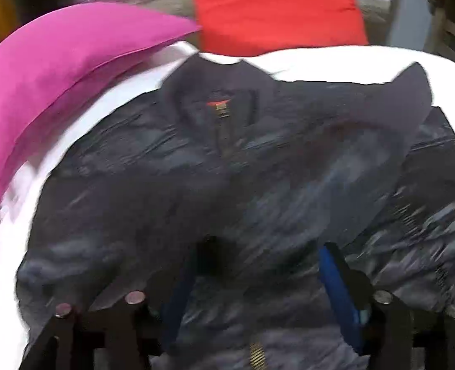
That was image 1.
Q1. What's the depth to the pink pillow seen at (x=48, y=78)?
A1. 28 cm

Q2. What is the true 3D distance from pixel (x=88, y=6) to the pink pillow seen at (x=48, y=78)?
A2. 16 cm

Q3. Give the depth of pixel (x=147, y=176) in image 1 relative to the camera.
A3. 26 cm

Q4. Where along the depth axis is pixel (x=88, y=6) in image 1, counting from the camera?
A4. 32 cm

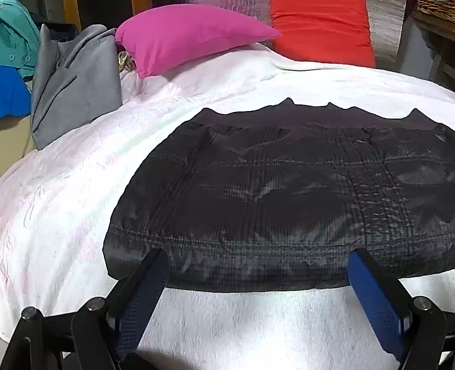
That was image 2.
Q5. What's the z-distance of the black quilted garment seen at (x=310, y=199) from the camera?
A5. 22 cm

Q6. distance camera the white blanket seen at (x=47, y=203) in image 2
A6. 35 cm

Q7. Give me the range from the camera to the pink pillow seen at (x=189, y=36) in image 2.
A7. 52 cm

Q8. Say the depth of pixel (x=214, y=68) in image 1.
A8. 39 cm

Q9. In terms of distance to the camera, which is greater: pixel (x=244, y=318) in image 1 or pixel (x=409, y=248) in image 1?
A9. Pixel (x=244, y=318) in image 1

